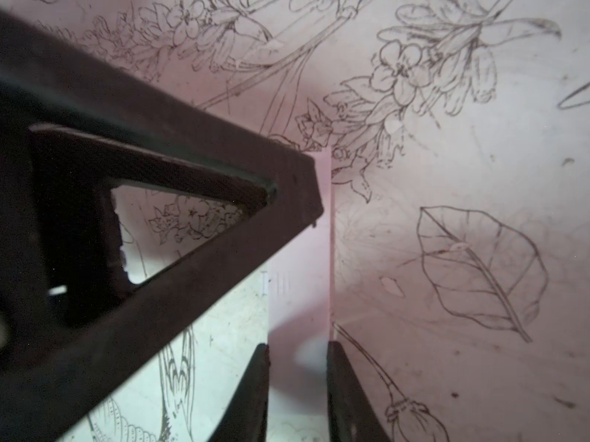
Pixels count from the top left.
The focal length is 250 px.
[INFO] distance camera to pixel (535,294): 8 cm
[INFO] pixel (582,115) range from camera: 8 cm
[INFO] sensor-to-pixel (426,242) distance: 9 cm
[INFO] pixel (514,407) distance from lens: 8 cm
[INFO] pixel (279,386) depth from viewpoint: 10 cm
